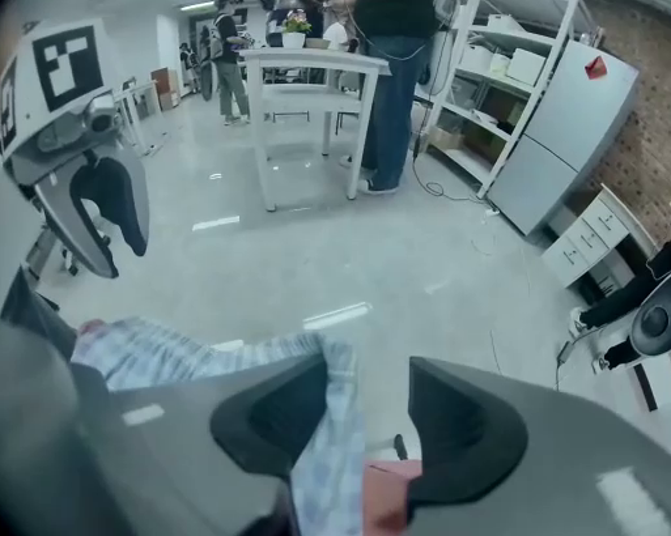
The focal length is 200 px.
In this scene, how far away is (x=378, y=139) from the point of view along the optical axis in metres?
1.008

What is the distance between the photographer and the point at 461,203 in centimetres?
135.1

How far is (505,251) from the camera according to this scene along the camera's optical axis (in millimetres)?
1070

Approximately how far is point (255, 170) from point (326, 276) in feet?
3.532

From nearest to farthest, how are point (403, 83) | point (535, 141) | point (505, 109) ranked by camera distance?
1. point (403, 83)
2. point (535, 141)
3. point (505, 109)

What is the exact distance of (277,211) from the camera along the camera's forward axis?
1124mm

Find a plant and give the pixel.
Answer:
(296, 26)

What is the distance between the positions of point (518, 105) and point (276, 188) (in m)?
2.162

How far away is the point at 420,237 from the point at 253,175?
124.3 centimetres

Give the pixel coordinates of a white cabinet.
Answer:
(567,130)

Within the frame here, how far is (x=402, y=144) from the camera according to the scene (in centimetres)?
99.2

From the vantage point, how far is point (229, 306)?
2.575 feet

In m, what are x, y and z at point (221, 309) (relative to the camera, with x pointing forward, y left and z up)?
(0.776, 0.474, -0.170)

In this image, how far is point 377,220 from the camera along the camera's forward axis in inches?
44.72

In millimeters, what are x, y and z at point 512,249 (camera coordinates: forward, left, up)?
(1092, -1285, 132)

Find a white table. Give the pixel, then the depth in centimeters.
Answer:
[311,102], 75.2 centimeters

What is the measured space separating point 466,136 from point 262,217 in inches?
89.83

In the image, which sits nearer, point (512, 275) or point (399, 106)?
point (399, 106)

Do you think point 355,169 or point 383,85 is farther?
point 355,169

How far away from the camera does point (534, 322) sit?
761 mm
